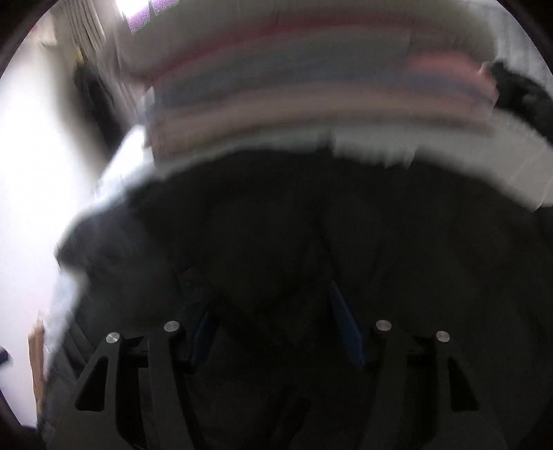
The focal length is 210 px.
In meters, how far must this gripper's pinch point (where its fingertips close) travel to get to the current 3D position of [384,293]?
0.08

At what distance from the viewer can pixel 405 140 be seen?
0.816 feet

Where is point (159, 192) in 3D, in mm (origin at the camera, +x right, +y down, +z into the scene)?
(-186, -58, 296)

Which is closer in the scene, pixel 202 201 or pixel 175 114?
pixel 202 201

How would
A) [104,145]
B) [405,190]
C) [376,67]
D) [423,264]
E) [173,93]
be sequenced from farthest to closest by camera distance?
[104,145] → [173,93] → [376,67] → [405,190] → [423,264]

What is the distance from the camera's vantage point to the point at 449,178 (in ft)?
0.60

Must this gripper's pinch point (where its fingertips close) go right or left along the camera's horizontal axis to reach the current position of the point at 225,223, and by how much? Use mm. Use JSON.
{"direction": "left", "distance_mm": 54}

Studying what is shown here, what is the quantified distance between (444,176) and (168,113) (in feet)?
1.56

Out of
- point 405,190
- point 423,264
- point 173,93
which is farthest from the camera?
point 173,93

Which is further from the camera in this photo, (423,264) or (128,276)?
(128,276)

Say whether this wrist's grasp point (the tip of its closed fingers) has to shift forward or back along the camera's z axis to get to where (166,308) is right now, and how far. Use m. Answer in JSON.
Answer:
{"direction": "forward", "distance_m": 0.029}

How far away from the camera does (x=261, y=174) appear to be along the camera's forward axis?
10.11 inches

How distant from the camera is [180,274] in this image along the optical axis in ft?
0.60

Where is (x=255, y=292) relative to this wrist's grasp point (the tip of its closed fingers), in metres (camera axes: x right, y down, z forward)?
(-0.018, 0.012, 0.028)

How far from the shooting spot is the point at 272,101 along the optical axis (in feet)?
0.98

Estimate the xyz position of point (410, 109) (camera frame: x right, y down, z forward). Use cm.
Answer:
(21.1, -19.0, 24.6)

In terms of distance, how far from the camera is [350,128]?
293mm

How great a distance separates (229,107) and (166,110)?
14.7cm

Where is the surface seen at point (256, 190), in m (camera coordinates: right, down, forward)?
(-0.024, -0.044, 0.238)

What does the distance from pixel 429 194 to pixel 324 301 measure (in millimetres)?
157

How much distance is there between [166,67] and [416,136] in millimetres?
443

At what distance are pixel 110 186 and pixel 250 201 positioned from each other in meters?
0.51

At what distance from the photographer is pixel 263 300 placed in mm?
150

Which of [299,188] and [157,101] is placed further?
[157,101]

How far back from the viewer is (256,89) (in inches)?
11.96

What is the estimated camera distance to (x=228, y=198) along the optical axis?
23.9 cm

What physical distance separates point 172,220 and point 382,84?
36.6 centimetres
